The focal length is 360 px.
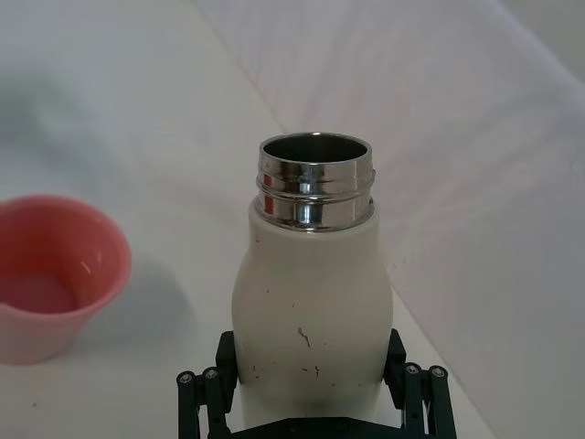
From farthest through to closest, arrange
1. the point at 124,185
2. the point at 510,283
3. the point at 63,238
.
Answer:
the point at 510,283 → the point at 124,185 → the point at 63,238

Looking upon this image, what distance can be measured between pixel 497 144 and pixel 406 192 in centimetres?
11.9

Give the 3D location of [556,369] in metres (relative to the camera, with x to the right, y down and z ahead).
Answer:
(0.293, 0.161, 0.401)

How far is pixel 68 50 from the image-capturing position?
39.0 cm

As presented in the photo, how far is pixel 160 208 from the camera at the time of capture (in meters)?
0.337

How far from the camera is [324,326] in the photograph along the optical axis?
0.128 m

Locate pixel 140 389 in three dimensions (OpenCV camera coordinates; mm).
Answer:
(-102, 107, 234)

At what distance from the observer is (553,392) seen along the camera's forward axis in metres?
0.406

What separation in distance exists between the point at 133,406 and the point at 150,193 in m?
0.188

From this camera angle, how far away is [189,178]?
1.263 feet

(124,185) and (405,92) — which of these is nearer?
(124,185)

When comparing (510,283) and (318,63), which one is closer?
(510,283)

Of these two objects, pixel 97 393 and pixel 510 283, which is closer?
pixel 97 393

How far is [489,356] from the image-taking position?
44.3 cm

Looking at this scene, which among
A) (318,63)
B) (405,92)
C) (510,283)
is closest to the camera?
(510,283)

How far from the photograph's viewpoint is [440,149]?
0.439 meters

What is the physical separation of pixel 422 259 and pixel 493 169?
0.459ft

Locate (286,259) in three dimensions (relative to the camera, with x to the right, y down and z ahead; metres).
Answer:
(-0.003, 0.012, 0.122)

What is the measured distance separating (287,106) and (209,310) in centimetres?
37.8

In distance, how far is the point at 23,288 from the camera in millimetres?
216

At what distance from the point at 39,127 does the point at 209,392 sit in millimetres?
293

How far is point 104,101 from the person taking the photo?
0.376 metres

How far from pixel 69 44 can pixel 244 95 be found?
251mm
